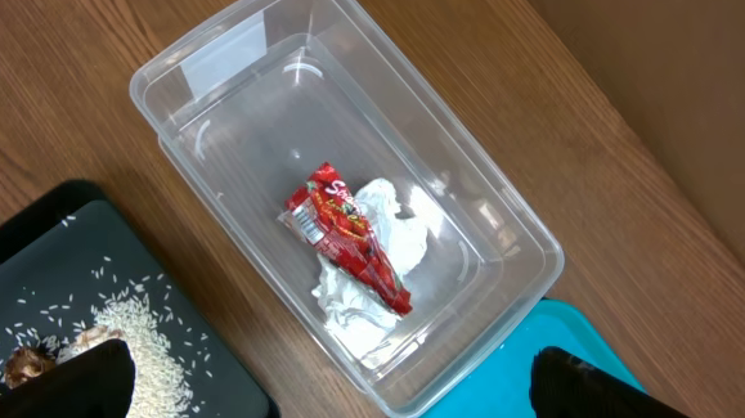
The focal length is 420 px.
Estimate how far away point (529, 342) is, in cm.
41.3
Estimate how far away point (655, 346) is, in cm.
43.8
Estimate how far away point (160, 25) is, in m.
0.41
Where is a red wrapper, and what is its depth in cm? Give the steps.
Location: (326, 220)
Opposite edges: (301, 186), (410, 295)
Size in the image = sqrt((410 - 301)**2 + (295 - 186)**2) = 154 px
Actual size ~ 12.5 cm
Distance from the camera = focal length * actual size / size in the image = 420 * 12.5 / 154 = 34.1 cm
